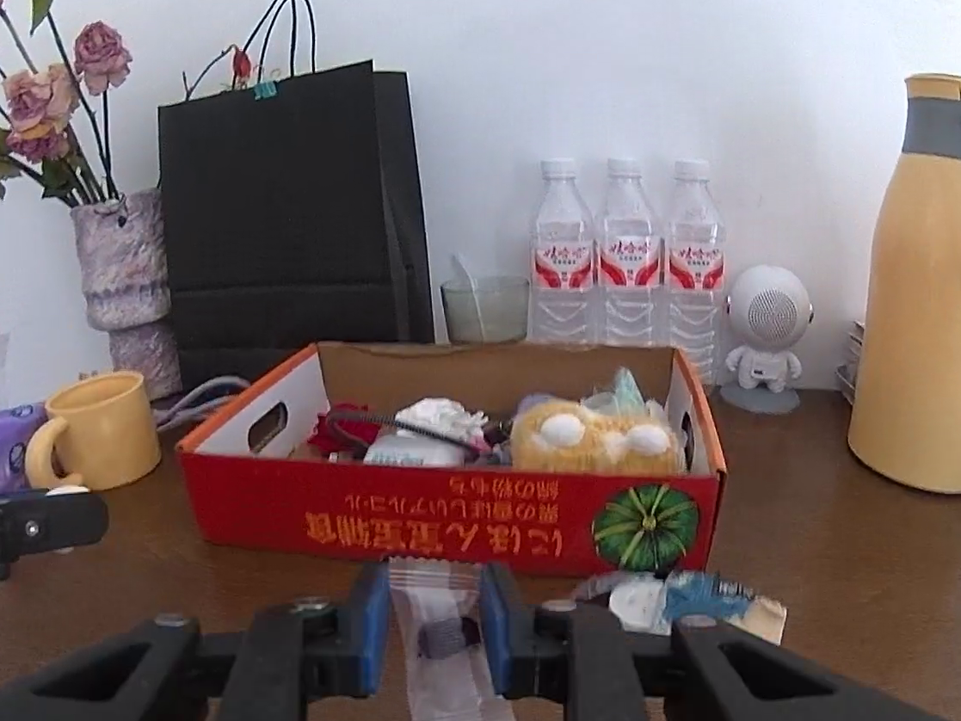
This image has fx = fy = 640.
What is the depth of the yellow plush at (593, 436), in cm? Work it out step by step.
Physical size ≈ 9.9 cm
Edge pixels: (512, 434), (679, 440)
Apparent size = √((679 − 512)² + (440 − 434)²) = 167 px
Depth = focal length × physical size ÷ apparent size = 640 × 9.9 ÷ 167 = 37.9 cm
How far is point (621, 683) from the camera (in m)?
0.073
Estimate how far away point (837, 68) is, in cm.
45.8
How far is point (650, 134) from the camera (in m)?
0.542
